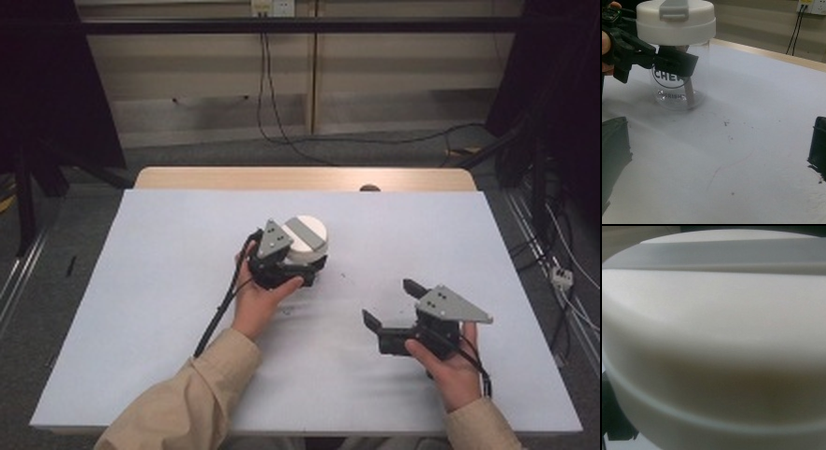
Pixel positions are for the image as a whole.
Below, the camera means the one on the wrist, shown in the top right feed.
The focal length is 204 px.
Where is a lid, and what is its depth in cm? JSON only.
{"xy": [676, 22], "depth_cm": 17.7}
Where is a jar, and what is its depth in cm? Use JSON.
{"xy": [678, 91], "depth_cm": 22.5}
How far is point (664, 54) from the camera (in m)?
0.19
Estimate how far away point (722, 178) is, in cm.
17.1
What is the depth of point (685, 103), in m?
0.24
